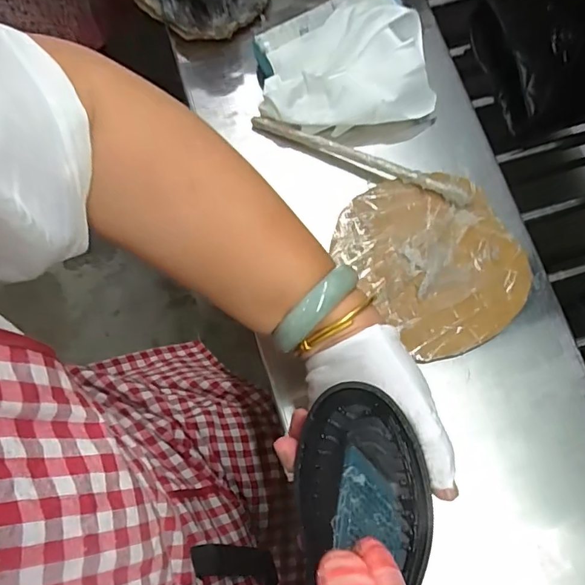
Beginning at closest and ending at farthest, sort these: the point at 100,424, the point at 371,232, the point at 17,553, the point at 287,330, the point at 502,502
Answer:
the point at 17,553
the point at 100,424
the point at 287,330
the point at 502,502
the point at 371,232

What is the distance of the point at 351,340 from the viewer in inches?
11.14

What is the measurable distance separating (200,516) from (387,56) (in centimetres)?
41.4

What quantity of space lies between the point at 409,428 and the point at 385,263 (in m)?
0.17

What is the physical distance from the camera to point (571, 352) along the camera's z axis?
36.4cm

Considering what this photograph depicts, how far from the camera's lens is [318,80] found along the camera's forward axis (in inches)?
17.54

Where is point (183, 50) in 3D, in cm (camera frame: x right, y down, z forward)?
(-9.5, -21.4, 51.1)

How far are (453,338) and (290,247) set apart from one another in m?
0.15

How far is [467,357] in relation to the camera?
0.37 metres

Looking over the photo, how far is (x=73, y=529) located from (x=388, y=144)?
404 mm

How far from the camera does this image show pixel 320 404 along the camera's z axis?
0.26 meters

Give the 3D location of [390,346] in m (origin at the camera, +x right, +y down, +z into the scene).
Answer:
(0.059, 0.033, 0.278)

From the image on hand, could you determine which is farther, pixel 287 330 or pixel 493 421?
pixel 493 421

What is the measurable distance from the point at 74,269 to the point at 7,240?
110.4 centimetres

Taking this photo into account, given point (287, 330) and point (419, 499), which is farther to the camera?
point (287, 330)

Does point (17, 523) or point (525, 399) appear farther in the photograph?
point (525, 399)

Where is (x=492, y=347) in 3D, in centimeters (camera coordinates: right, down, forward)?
(15.9, 4.5, 36.7)

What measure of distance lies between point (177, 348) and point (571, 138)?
492 millimetres

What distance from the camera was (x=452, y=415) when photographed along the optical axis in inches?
13.61

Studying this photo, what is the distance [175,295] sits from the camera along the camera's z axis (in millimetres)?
1224

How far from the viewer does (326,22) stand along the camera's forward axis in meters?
0.47

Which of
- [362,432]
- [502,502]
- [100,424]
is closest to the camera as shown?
[100,424]

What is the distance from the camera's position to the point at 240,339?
1.23 m
